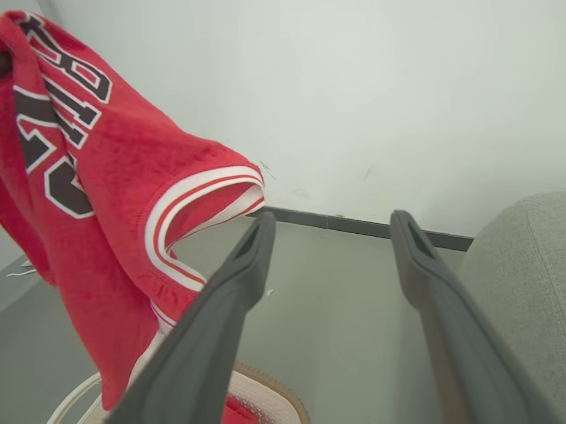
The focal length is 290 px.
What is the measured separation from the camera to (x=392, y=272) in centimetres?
65.1

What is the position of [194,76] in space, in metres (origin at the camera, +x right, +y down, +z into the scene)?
(-0.190, -0.298, 0.663)

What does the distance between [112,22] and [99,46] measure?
7.7 cm

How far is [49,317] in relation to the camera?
0.71m

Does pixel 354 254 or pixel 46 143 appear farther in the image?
pixel 354 254

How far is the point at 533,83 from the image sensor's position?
0.41 metres

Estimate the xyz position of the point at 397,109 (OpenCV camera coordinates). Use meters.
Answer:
(0.215, -0.192, 0.525)

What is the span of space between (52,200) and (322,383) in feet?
1.58

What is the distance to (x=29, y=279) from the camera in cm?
77.5

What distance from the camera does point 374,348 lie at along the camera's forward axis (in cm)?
52.6

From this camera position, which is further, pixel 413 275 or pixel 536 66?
pixel 536 66

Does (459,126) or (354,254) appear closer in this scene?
(459,126)

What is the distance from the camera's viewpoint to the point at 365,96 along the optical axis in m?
0.54

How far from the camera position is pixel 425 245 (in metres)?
0.08

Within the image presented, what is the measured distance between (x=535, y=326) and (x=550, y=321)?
0.01 metres

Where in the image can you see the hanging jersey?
(86, 171)

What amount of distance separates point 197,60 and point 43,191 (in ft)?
1.84

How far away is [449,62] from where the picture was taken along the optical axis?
1.457ft
